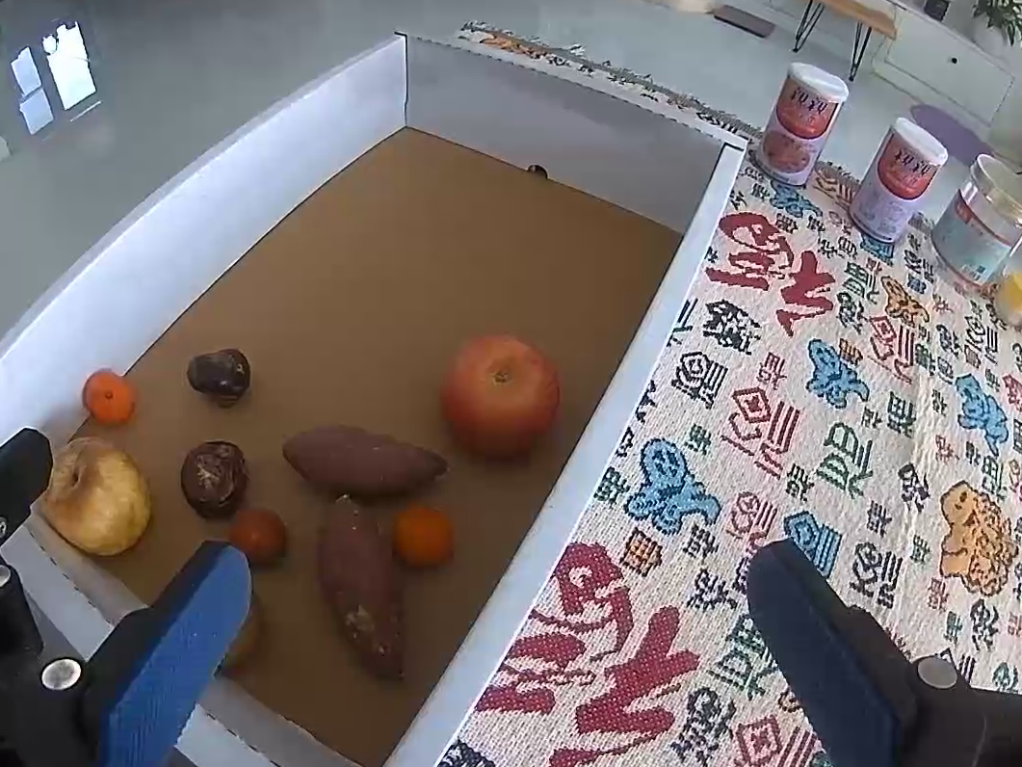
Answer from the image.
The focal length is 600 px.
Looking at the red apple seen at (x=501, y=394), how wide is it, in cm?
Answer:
6.5 centimetres
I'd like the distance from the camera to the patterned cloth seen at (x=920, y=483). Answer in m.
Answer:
0.359 metres
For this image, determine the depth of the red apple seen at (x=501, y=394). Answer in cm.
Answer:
31.9 centimetres
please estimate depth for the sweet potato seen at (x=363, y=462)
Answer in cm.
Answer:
31.4 centimetres
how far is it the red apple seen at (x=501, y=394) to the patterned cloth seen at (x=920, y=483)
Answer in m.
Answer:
0.328 metres
